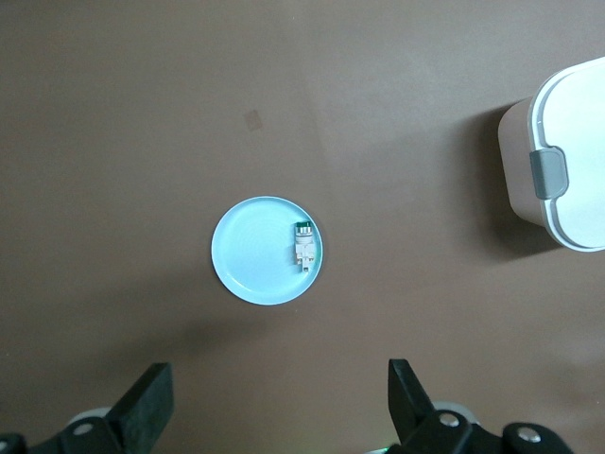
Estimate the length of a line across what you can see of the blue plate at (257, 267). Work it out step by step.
Physical span: about 18.5 cm
Opposite edges: (267, 196), (267, 305)
Span in the image = 305 - 196 = 109 px
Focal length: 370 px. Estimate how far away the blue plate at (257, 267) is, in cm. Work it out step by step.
Distance from the camera = focal length * physical span / span in the image = 370 * 18.5 / 109 = 62.8 cm
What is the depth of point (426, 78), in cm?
58.5
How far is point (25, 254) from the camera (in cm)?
62.1
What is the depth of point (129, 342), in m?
0.647
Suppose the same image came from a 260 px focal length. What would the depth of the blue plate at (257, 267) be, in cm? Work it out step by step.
Distance from the camera = focal length * physical span / span in the image = 260 * 18.5 / 109 = 44.1 cm
